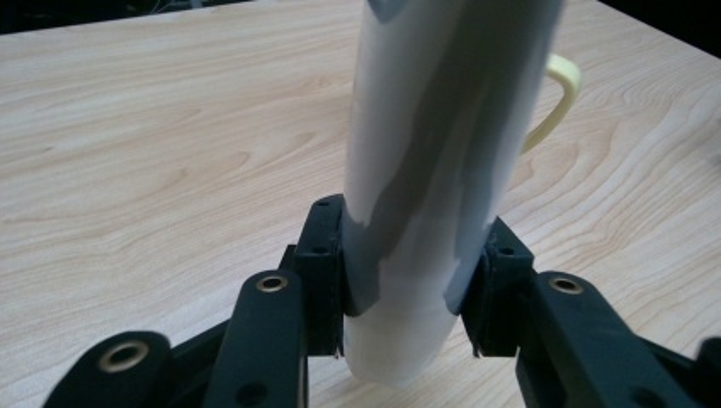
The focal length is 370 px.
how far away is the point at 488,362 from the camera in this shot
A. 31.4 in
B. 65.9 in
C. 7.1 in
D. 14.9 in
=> C
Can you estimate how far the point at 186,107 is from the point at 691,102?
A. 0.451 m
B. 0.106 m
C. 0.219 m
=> A
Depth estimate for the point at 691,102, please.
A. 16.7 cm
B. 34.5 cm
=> B
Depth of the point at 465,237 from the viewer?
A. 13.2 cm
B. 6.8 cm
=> B
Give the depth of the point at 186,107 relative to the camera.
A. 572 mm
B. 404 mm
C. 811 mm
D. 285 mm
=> D
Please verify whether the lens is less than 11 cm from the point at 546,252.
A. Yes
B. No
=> B
